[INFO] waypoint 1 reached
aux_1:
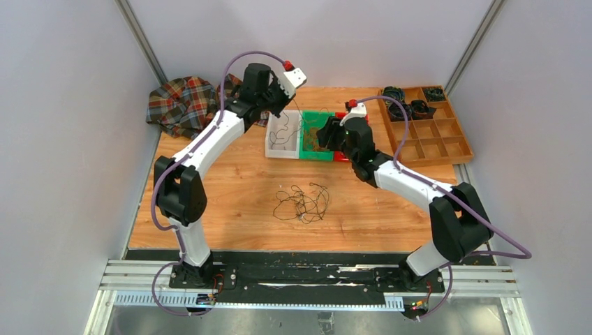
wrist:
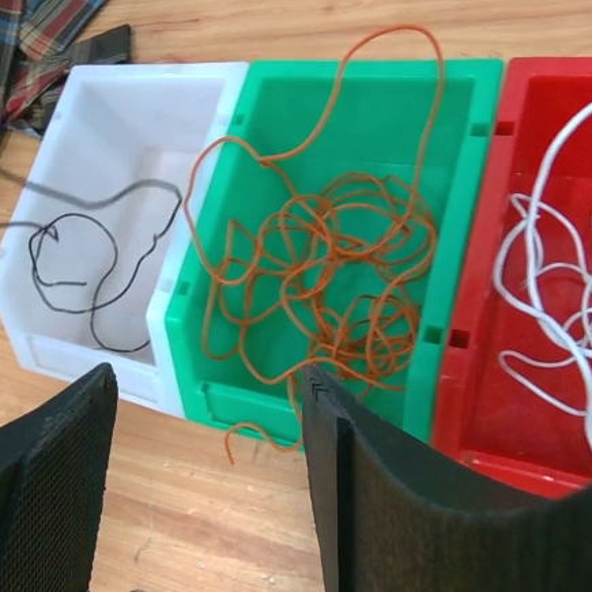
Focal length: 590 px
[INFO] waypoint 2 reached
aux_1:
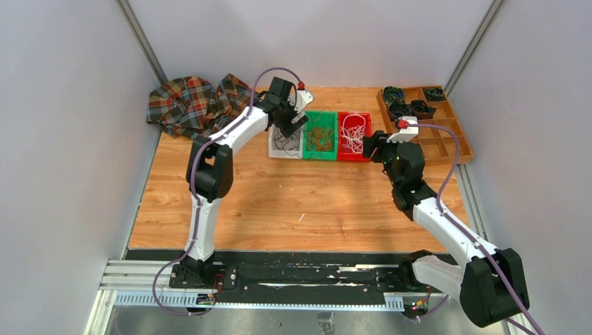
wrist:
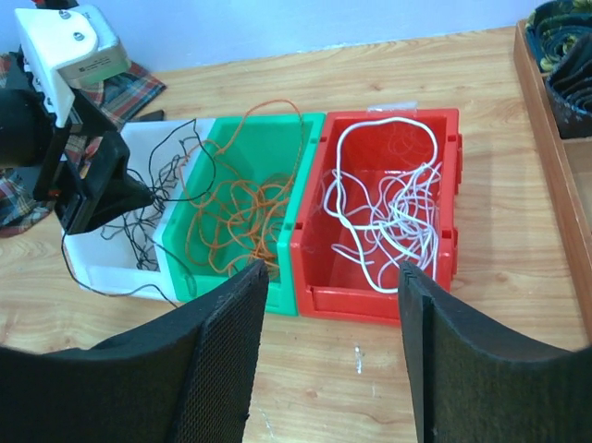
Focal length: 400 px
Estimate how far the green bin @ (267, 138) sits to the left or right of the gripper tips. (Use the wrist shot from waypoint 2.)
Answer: left by 78 millimetres
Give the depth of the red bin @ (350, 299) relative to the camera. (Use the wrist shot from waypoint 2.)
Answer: ~311 millimetres
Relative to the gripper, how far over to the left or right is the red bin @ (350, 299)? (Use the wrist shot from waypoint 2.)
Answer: right by 6 millimetres
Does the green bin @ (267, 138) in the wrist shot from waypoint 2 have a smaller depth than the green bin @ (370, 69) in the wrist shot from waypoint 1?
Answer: no
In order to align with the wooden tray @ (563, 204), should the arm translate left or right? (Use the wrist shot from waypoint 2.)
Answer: right
